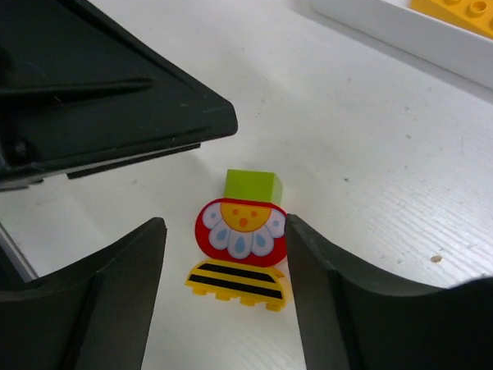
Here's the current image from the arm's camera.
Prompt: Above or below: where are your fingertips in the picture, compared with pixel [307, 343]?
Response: Above

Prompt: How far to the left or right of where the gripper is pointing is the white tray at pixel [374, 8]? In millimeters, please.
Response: right 95

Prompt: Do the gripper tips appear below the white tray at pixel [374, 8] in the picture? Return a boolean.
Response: True

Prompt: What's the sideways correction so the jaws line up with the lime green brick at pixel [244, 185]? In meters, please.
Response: right 0.011

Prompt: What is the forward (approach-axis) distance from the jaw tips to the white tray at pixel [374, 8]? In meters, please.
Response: 0.137

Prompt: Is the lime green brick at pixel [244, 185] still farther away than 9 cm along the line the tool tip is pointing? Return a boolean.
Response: False

